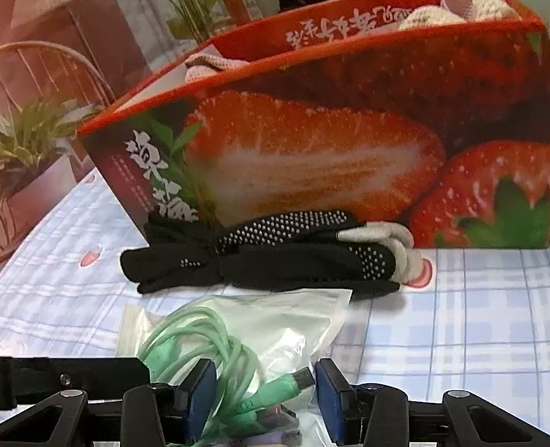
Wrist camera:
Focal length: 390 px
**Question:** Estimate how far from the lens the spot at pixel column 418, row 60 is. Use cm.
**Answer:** 15.8 centimetres.

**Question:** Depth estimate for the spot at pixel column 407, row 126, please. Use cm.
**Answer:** 18.2 centimetres.

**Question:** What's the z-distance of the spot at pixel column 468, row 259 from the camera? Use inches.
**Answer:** 8.2 inches.

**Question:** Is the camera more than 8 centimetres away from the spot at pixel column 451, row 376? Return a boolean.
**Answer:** True

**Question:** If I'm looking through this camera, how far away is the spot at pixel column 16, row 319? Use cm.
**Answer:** 35.4 centimetres.

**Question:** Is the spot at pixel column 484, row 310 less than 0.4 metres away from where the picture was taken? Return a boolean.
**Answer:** True

